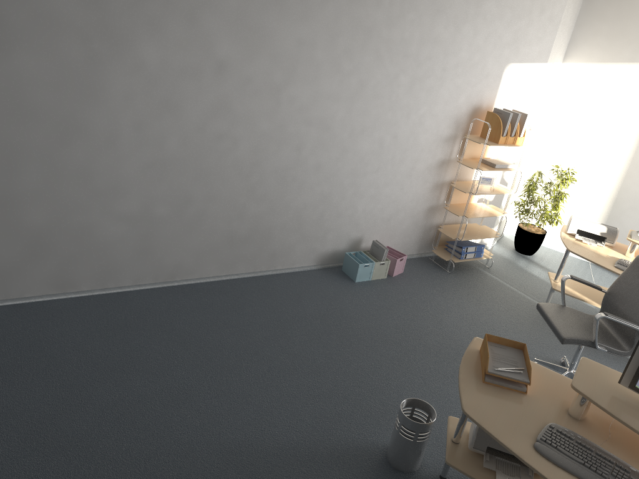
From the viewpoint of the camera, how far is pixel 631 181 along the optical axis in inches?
247

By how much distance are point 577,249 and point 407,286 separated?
1.54 m

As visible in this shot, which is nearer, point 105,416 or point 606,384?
point 606,384

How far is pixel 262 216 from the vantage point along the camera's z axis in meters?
4.79

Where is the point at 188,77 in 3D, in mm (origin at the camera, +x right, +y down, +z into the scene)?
(-934, -1161, 3952)

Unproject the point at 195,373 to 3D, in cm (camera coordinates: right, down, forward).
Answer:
(-82, 89, 366)

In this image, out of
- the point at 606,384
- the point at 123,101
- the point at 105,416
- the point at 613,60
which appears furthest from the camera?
the point at 613,60

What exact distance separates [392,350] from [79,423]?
2.26 m

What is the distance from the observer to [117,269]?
14.2 feet

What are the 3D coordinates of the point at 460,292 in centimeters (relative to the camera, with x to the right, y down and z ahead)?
(138, 51, 540)

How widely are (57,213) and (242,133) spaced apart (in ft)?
4.82

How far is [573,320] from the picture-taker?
4.07 meters

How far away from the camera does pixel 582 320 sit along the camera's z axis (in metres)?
4.14

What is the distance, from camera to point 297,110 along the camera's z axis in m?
4.50

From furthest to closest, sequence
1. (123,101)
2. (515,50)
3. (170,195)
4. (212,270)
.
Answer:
(515,50)
(212,270)
(170,195)
(123,101)

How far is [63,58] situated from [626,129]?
18.7ft

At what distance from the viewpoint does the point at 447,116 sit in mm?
5340

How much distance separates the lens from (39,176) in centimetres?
375

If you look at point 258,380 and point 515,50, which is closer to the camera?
point 258,380

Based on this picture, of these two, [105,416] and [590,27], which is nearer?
[105,416]

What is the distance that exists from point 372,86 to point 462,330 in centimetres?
223

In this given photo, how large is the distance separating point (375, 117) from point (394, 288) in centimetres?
159

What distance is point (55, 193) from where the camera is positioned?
3845mm
